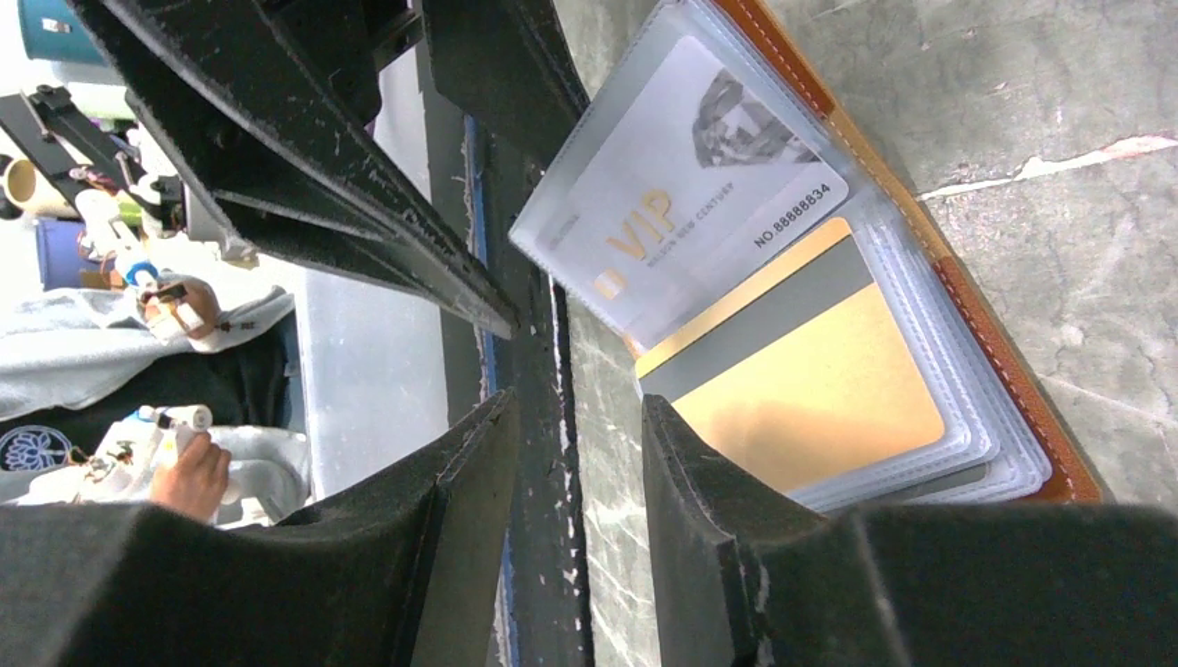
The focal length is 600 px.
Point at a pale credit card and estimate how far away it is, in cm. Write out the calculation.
Pixel: (700, 191)
Edge pixels: (605, 140), (747, 275)
Size in pixels = √((747 − 605)² + (275 − 140)²) = 196 px
Physical size ≈ 5.3 cm
Distance = focal length × physical size / size in pixels = 600 × 5.3 / 196 = 16.2 cm
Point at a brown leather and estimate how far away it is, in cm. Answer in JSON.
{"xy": [1073, 487], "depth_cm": 11.5}
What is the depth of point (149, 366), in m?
1.005
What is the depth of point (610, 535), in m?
0.241
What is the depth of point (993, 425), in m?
0.118
